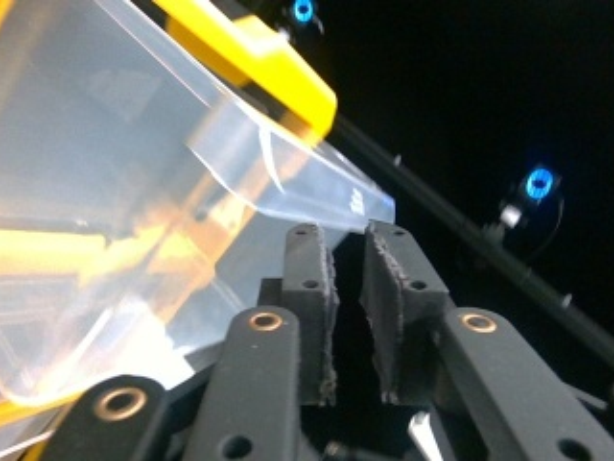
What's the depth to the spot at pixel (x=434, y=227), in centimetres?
approximately 96.5 centimetres
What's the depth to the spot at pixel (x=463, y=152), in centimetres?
approximately 101.7 centimetres
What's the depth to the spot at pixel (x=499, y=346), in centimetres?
approximately 6.4 centimetres
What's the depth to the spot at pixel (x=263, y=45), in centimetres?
approximately 13.5 centimetres
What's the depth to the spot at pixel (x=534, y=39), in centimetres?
approximately 92.2 centimetres
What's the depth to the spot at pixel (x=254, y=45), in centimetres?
approximately 13.1 centimetres
